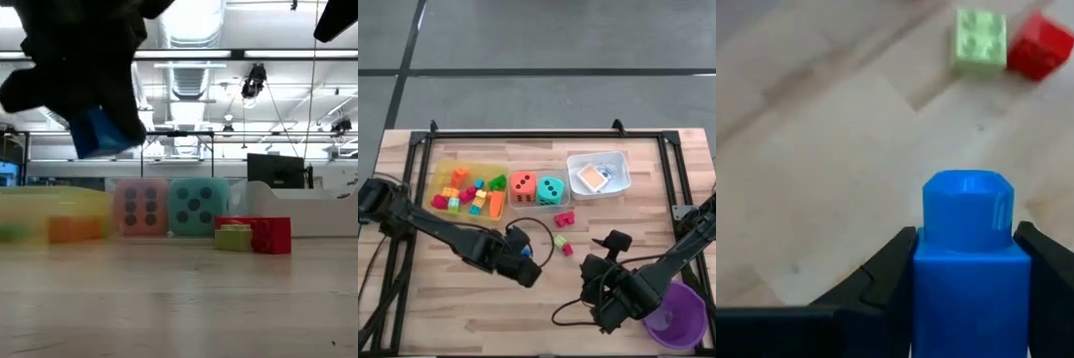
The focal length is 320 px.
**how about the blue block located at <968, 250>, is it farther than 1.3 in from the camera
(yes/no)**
Yes

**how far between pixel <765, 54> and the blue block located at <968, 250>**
Approximately 6.9 in

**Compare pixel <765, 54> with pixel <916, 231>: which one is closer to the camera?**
Pixel <916, 231>

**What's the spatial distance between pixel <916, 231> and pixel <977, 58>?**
Approximately 5.2 in

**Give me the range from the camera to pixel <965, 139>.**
Approximately 8.0 in

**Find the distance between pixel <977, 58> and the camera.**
Approximately 7.5 in

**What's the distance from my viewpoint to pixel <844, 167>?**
Approximately 7.7 in

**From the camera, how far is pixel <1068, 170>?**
Approximately 8.1 in

